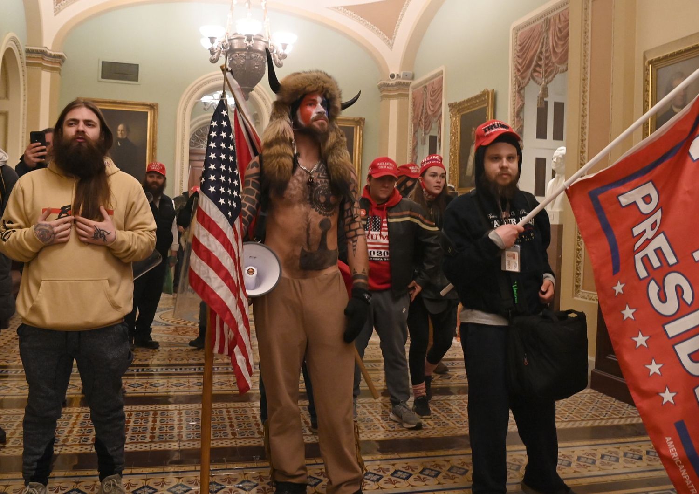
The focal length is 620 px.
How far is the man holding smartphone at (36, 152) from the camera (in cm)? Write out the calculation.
Edges: (48, 128), (20, 177)
Real size across the view ≈ 35.5 cm
Size in the image = √((48 − 20)² + (177 − 128)²) = 56 px
Depth = focal length × real size / size in the image = 620 × 35.5 / 56 = 393.0 cm
